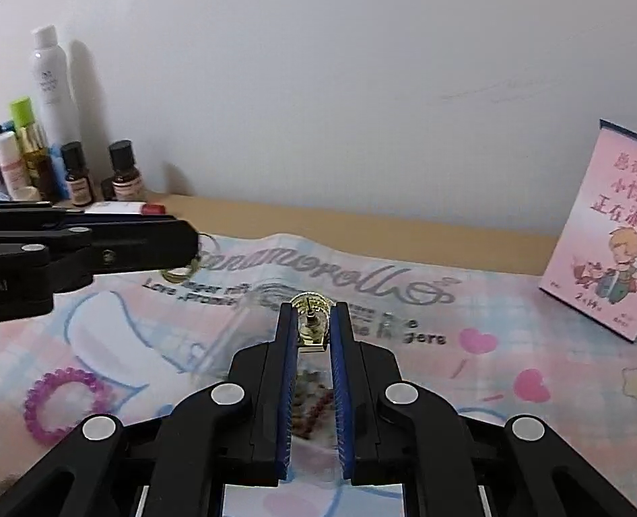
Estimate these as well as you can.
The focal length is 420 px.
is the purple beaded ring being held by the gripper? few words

No, it's lying on the cloth.

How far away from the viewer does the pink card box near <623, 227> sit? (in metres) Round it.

Approximately 0.26 meters

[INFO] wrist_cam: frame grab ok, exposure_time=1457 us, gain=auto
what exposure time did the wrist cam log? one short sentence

The logged exposure time was 1457 us.

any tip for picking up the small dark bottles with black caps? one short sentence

Grip them gently around the body and keep them upright, since they may be glass.

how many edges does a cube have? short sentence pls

A cube has 12 edges.

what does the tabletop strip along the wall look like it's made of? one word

Wood

